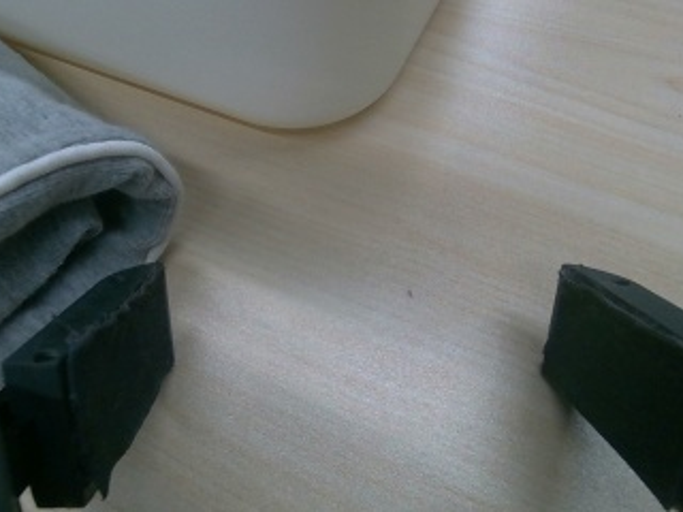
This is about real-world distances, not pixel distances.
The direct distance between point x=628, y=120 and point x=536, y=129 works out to 2.8 cm.
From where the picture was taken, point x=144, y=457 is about 9.0 cm away.
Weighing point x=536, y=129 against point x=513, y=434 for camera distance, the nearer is point x=513, y=434.
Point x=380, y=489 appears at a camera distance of 9.0 cm.
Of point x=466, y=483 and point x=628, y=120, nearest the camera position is point x=466, y=483.
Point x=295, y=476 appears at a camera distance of 9.0 cm.
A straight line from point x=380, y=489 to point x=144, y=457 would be 4.7 cm long.
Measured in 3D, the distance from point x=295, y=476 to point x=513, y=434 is 4.5 cm.
